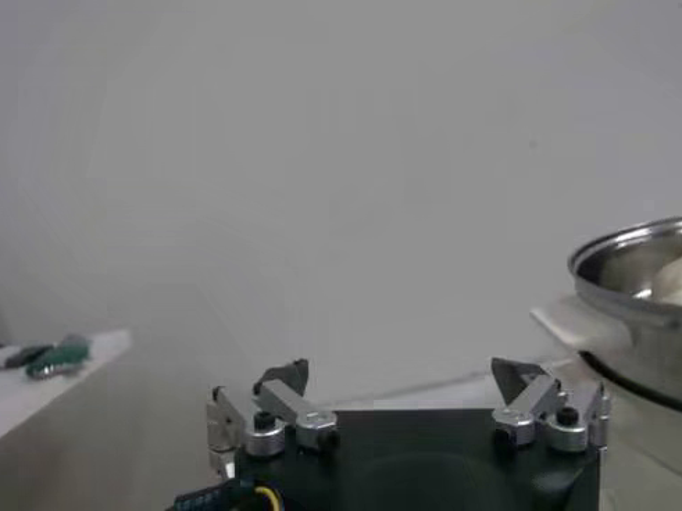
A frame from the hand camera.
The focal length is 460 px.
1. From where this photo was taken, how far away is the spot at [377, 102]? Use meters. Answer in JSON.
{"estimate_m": 0.612}
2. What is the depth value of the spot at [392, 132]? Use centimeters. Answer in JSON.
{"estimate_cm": 61.8}
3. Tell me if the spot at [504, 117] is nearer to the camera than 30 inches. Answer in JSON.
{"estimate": true}
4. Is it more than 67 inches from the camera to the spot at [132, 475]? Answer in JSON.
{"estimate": false}
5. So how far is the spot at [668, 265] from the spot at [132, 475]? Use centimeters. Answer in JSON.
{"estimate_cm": 79.6}
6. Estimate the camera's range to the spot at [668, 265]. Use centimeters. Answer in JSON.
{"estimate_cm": 41.3}
